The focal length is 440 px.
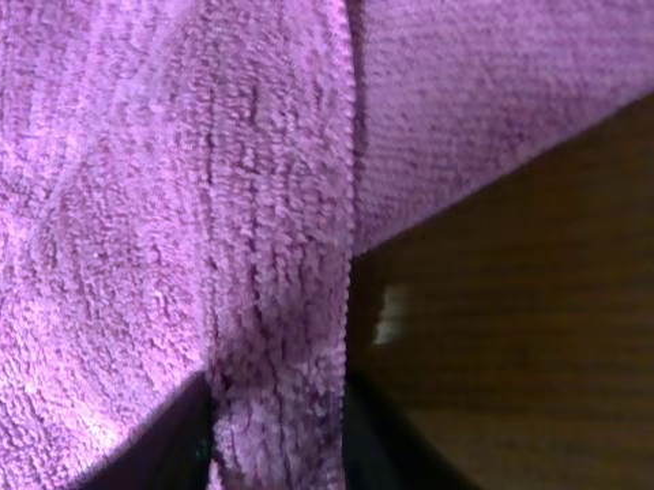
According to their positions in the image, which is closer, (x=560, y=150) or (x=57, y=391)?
(x=560, y=150)

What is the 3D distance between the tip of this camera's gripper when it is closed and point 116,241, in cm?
5.5

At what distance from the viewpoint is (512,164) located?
0.083 metres

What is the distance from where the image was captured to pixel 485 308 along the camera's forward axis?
0.087 meters

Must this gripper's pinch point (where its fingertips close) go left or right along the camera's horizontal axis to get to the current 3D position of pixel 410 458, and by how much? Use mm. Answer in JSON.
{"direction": "right", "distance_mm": 22}

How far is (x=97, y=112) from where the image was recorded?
0.111m

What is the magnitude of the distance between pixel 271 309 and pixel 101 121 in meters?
0.068

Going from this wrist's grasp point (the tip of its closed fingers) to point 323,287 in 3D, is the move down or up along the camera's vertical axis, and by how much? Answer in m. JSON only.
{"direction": "up", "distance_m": 0.026}

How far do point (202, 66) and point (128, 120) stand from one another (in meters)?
0.024

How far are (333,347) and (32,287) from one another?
8.2 centimetres

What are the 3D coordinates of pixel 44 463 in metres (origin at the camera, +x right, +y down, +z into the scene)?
(-0.082, 0.064, 0.120)

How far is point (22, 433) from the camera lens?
119mm

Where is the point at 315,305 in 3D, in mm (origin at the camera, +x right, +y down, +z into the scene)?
(-3, 12, 91)

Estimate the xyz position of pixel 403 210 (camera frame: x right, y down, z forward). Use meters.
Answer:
(0.015, -0.007, 0.089)

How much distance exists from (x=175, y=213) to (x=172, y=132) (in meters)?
0.018

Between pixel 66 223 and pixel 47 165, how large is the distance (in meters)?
0.028

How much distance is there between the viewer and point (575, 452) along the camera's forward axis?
83 millimetres

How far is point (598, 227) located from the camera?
0.079 metres

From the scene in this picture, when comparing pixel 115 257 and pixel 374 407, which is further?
pixel 115 257

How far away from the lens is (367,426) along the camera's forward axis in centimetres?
7.1

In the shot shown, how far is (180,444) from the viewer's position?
0.200 feet

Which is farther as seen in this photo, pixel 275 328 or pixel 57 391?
pixel 57 391

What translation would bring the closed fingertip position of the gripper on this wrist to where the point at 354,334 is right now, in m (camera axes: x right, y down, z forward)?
(0.016, -0.015, 0.002)

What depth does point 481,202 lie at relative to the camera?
8.6 cm

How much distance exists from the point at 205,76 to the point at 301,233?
40mm
